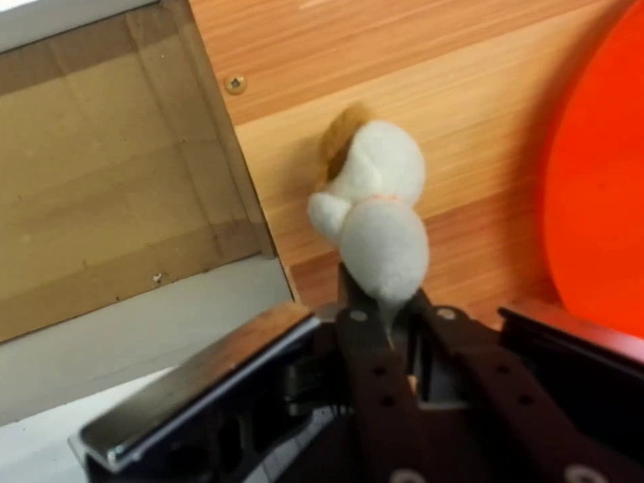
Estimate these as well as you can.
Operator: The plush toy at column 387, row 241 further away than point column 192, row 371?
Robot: yep
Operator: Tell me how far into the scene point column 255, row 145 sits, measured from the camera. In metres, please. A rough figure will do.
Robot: 0.19 metres
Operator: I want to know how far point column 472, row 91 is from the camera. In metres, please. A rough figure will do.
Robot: 0.20 metres
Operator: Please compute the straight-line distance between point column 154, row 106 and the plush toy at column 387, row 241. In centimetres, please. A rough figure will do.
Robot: 18 centimetres
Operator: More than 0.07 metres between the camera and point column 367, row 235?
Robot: yep
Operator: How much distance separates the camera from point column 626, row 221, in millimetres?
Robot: 211 millimetres
